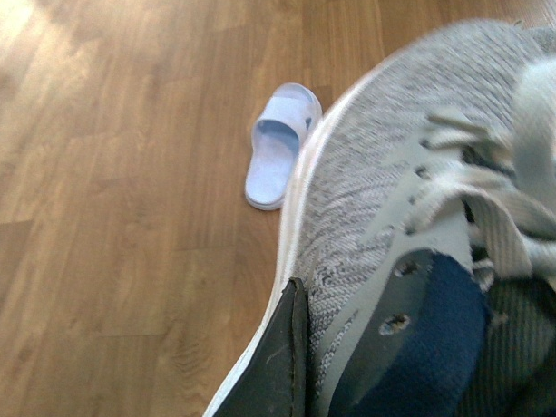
- closer: the spot at column 262, row 15 or the spot at column 229, row 316: The spot at column 229, row 316
- closer: the spot at column 365, row 372 or the spot at column 228, row 330: The spot at column 365, row 372
- depth of the spot at column 372, row 207: 9.5 cm
- estimated 3D distance, the spot at column 229, row 316 to the spot at column 512, row 271: 49.4 cm
- distance from camera to the spot at column 512, row 271: 7.6 cm
- point-to-point distance the spot at column 365, row 372–the spot at column 262, row 15: 86.5 cm
- the spot at column 474, row 70 camera distance: 11.9 cm
